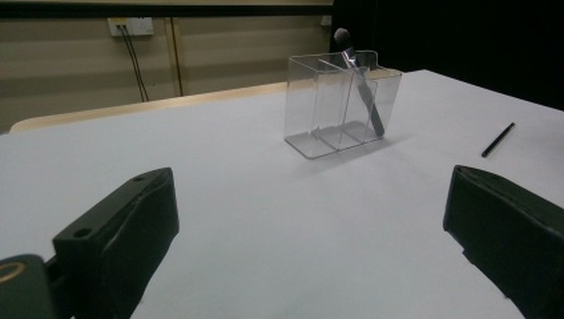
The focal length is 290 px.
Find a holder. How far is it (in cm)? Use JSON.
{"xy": [339, 96], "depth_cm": 29.9}
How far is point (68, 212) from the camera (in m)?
0.24
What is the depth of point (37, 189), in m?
0.26
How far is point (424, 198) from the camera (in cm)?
28.0
